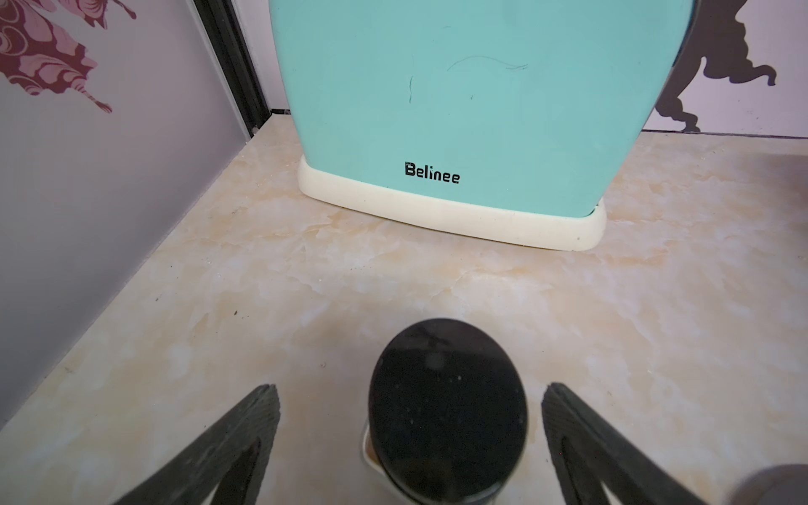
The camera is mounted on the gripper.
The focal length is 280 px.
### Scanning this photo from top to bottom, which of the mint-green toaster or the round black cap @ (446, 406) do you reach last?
the round black cap

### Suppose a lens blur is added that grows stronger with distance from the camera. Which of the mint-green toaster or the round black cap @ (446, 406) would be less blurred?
the round black cap

